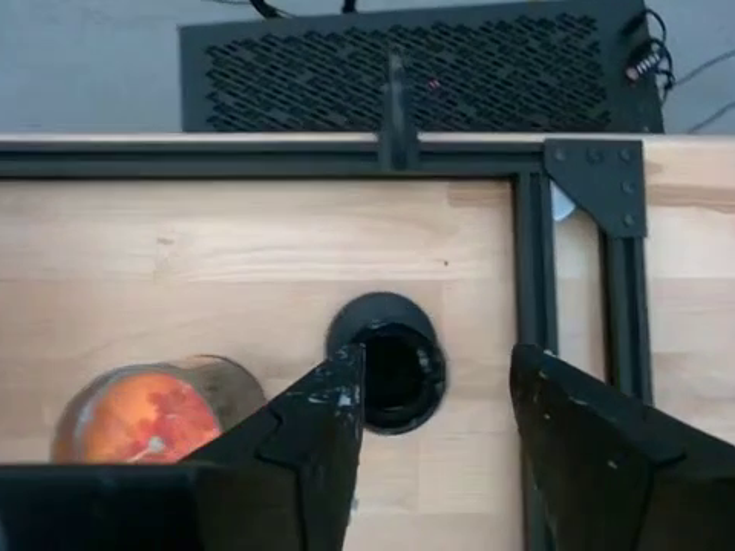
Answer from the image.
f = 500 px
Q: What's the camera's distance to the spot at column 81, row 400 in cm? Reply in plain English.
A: 23 centimetres, roughly.
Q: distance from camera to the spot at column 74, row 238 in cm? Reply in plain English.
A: Roughly 32 centimetres from the viewpoint.
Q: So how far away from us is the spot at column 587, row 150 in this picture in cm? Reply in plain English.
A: Roughly 30 centimetres.
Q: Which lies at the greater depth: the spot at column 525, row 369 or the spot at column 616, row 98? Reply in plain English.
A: The farther one is the spot at column 616, row 98.
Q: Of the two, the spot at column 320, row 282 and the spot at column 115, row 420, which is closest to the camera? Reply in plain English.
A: The spot at column 115, row 420.
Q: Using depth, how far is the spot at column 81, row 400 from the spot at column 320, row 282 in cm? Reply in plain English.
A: Approximately 14 centimetres.
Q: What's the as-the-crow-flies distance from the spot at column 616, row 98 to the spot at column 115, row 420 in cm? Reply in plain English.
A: About 64 centimetres, straight-line.
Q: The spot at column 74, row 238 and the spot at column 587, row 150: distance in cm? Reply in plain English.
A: About 32 centimetres.
